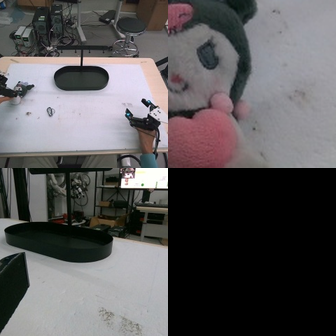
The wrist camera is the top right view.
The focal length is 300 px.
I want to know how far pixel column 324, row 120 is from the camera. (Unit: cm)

18.2 cm

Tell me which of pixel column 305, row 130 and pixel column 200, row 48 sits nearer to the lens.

pixel column 200, row 48

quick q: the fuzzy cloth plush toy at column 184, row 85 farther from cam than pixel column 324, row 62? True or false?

false

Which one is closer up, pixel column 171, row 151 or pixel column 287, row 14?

pixel column 171, row 151

